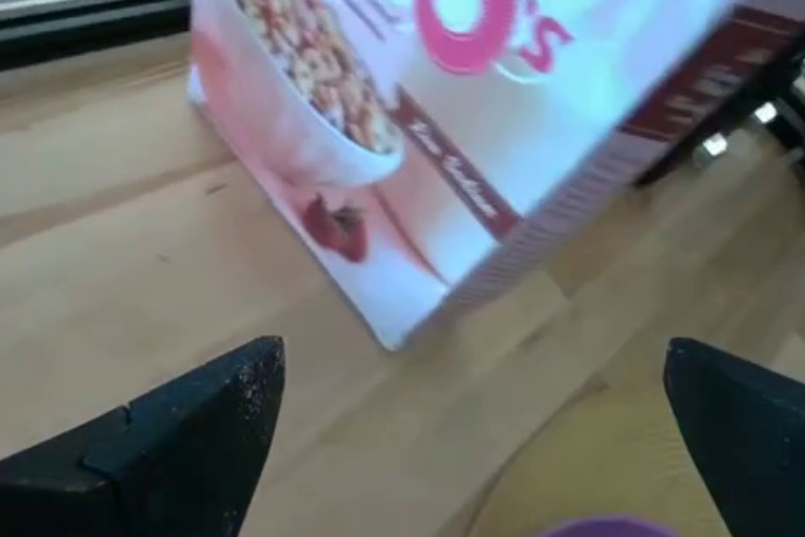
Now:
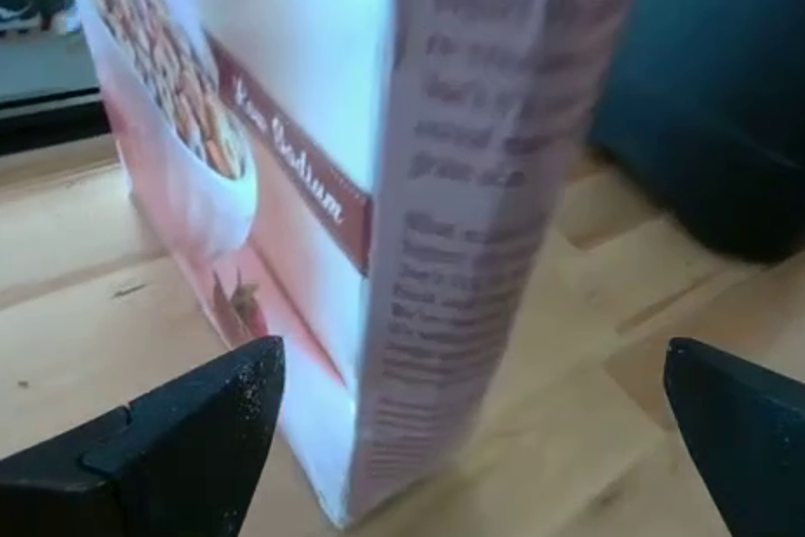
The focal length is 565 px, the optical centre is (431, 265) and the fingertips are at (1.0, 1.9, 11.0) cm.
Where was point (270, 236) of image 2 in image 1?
[396, 189]
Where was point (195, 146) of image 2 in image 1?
[331, 118]
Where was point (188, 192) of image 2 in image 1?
[304, 138]
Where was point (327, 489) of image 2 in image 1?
[390, 327]
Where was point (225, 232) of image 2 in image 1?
[342, 174]
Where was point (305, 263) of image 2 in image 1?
[428, 211]
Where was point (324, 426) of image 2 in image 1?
[404, 295]
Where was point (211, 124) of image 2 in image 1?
[362, 117]
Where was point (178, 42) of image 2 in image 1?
[350, 66]
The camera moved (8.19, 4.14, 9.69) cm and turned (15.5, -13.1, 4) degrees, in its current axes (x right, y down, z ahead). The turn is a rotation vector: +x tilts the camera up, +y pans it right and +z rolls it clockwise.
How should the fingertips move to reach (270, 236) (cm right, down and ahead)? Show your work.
In image 1: (396, 189)
Lens distortion: small
Corrected for the turn = (396, 189) rotated by (-15.5, 13.1, -4) degrees = (527, 341)
Disparity in x = 527 - 270 = 257 px
Pixels from centre = 527 - 431 = 96 px
Depth = (focal length × move right - pixels from centre × move ahead) / disparity = (565 × 8.19 - 96 × 9.69) / 257 = (4627.35 - 930.24) / 257 = 3697.11 / 257 = 14.4 cm
Right of the camera = (x - centre x) × depth / focal length = (270 - 431) × 14.4 / 565 = -4.1 cm
Down from the camera = (y - centre y) × depth / focal length = (236 - 265) × 14.4 / 565 = -0.7 cm
Offset = (right, down, depth) - fingertips = (-4.1, -0.7, 14.4) - (1.0, 1.9, 11.0) = (-5.1, -2.6, 3.4) cm
If I closed now, would that point be between the fingertips? no
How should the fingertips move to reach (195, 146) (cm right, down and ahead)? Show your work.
In image 1: (331, 118)
Lens distortion: small
Corrected for the turn = (331, 118) rotated by (-15.5, 13.1, -4) degrees = (459, 278)
Disparity in x = 459 - 195 = 264 px
Pixels from centre = 459 - 431 = 28 px
Depth = (focal length × move right - pixels from centre × move ahead) / disparity = (565 × 8.19 - 28 × 9.69) / 264 = (4627.35 - 271.32) / 264 = 4356.03 / 264 = 16.5 cm
Right of the camera = (x - centre x) × depth / focal length = (195 - 431) × 16.5 / 565 = -6.9 cm
Down from the camera = (y - centre y) × depth / focal length = (146 - 265) × 16.5 / 565 = -3.5 cm
Offset = (right, down, depth) - fingertips = (-6.9, -3.5, 16.5) - (1.0, 1.9, 11.0) = (-7.9, -5.4, 5.5) cm
If I closed now, would that point be between the fingertips? no
